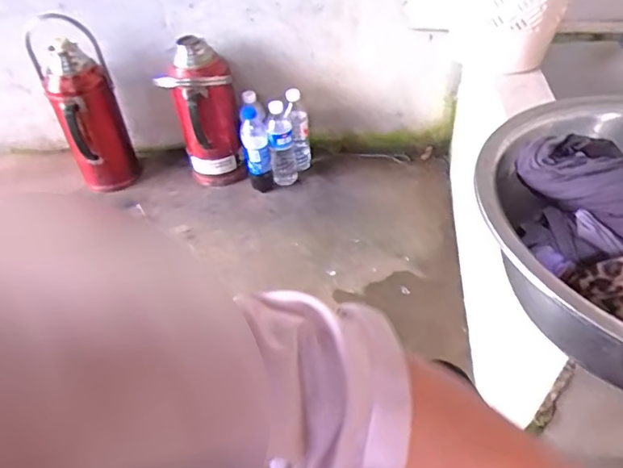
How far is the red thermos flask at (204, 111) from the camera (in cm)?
124.5
